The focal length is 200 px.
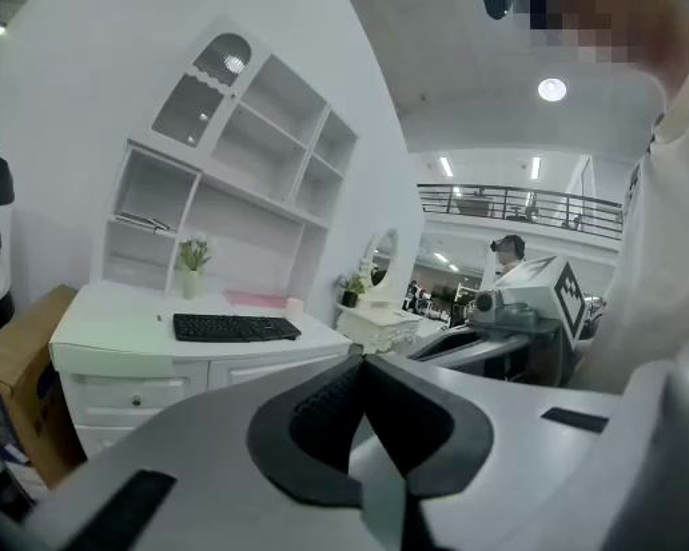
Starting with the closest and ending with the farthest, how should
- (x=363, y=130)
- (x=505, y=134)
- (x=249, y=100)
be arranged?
(x=249, y=100)
(x=363, y=130)
(x=505, y=134)

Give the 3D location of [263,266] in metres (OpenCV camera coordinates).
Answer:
(-0.474, -0.050, 1.154)

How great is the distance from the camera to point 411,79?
2.87 meters

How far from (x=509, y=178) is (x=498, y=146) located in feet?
2.65

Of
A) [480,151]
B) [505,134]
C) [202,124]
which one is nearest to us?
[202,124]

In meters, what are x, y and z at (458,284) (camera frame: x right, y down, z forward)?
(2.663, 0.259, 4.296)

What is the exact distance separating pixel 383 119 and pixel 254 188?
4.488 ft

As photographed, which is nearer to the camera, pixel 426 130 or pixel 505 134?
pixel 505 134

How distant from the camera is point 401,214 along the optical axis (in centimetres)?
203.1

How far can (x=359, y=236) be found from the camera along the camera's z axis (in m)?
1.64

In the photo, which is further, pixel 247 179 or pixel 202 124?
pixel 247 179

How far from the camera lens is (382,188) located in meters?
1.70

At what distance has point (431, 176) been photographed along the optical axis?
173.83 inches

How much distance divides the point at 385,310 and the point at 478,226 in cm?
302.7

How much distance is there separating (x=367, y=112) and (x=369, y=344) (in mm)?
1846

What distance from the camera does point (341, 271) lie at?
157.7 cm

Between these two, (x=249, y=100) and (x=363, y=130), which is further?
(x=363, y=130)

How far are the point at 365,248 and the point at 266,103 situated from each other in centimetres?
127.9

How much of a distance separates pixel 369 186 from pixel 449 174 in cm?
386.3

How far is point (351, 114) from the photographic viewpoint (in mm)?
1234

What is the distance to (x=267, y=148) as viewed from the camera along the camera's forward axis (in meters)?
0.94

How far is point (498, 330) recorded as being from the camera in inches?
5.21

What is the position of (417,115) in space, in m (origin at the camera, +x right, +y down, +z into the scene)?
(1.658, -3.770, 3.698)
